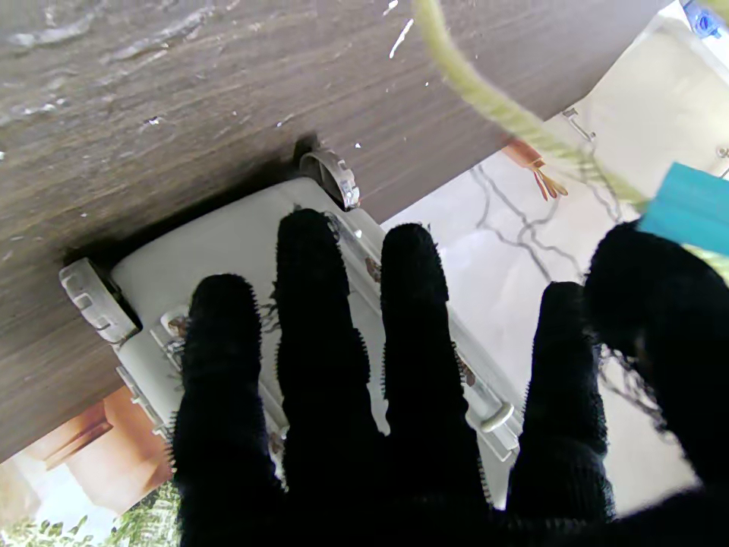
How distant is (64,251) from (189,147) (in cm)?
9.4

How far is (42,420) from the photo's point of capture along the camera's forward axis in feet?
1.339

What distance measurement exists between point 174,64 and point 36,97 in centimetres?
5.6

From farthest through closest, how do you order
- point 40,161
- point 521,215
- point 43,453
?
point 521,215, point 43,453, point 40,161

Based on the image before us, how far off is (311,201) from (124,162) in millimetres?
114

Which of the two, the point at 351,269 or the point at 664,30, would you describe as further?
the point at 664,30

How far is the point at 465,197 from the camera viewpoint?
24.46 inches

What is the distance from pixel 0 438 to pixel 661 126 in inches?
39.38

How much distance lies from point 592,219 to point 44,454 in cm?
75.4

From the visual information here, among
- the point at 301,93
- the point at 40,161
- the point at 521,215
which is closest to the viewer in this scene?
the point at 40,161

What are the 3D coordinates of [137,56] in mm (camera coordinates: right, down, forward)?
(-95, -91, 182)

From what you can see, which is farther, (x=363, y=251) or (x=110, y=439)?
(x=110, y=439)

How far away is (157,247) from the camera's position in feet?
0.902

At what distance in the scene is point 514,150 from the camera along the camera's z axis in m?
0.664

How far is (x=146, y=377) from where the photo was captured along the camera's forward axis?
0.240 meters

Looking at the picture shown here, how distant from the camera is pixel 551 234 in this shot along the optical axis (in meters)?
0.604

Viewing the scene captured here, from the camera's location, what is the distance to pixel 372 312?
262mm

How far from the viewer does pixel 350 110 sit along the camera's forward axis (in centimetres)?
32.4

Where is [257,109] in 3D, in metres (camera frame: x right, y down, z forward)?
(-0.064, -0.099, 0.257)

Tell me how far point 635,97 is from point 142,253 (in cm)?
83.7

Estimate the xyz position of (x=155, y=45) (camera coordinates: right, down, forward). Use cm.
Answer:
(-8.8, -9.7, 18.3)

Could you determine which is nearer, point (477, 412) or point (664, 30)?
point (477, 412)

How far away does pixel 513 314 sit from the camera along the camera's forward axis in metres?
0.542
